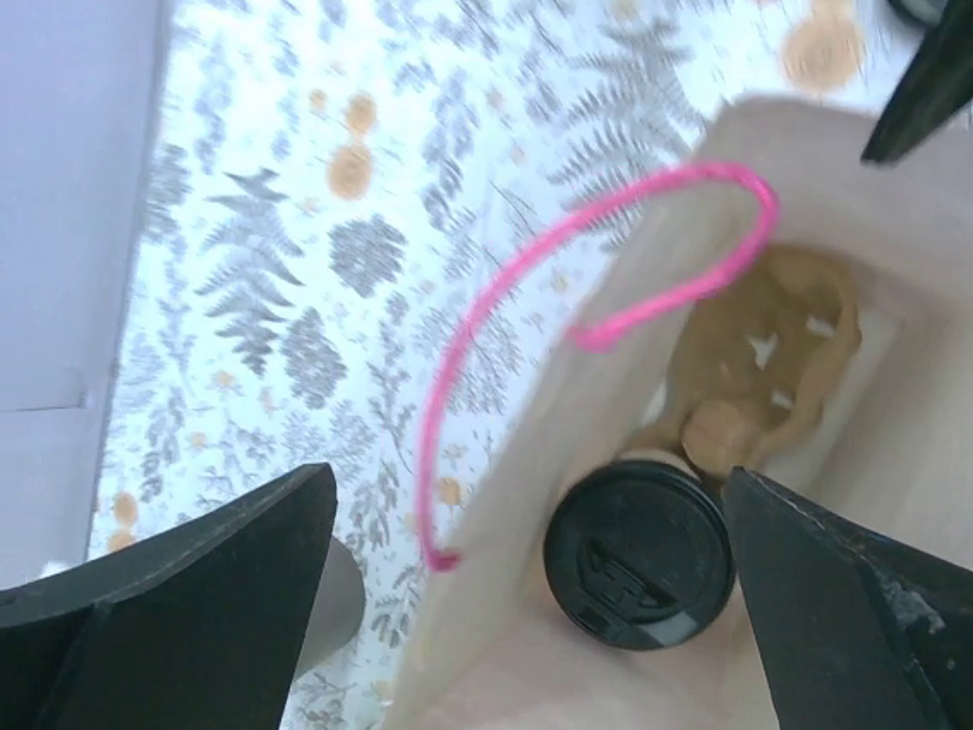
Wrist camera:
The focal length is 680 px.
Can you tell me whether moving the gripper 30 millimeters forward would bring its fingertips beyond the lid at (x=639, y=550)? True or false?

false

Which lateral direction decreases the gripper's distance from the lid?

right

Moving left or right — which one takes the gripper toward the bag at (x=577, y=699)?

right

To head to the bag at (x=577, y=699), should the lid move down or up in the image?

down

